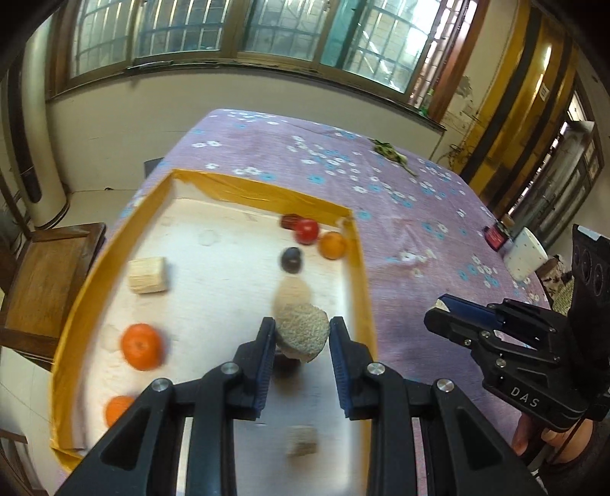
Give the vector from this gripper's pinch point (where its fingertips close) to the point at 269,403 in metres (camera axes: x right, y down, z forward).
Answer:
(-0.024, 0.073, 0.025)

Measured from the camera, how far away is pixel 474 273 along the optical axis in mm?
341

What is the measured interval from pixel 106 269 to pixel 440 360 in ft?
1.14

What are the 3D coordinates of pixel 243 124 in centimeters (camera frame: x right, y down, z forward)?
(-13.6, -32.5, 47.0)

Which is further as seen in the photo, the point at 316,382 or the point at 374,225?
the point at 374,225

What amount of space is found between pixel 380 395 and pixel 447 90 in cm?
165.4

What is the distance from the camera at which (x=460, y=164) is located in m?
1.28

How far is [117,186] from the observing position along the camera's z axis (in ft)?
4.09

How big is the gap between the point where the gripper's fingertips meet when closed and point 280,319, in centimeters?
2.3

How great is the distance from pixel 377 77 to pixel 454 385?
162.8 centimetres

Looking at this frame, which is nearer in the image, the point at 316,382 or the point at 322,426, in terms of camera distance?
the point at 322,426

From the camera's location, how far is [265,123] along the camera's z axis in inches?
18.90

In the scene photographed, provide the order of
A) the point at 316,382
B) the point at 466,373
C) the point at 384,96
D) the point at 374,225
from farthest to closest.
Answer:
the point at 384,96, the point at 374,225, the point at 466,373, the point at 316,382

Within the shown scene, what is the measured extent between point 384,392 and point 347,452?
135 mm

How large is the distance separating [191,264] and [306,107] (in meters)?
1.21

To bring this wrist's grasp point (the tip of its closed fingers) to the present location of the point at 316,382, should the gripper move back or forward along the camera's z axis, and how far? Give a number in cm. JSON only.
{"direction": "forward", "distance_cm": 4.6}

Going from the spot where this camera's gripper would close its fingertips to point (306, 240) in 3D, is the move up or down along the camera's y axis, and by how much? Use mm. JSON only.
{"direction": "up", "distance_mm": 60}

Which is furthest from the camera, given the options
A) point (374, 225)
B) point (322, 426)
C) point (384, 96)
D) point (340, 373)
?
point (384, 96)

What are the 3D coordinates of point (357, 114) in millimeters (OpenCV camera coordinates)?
(321, -842, 1115)

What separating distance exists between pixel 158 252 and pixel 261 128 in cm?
38.3

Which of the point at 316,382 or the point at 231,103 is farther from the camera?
the point at 231,103

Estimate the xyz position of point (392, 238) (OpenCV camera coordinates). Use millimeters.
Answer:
(136, -37, 332)

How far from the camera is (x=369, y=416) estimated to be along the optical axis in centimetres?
6.6

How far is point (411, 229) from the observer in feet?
1.16

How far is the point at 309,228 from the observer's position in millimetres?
259

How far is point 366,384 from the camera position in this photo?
2.89 inches

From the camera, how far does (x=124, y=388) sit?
0.12 meters
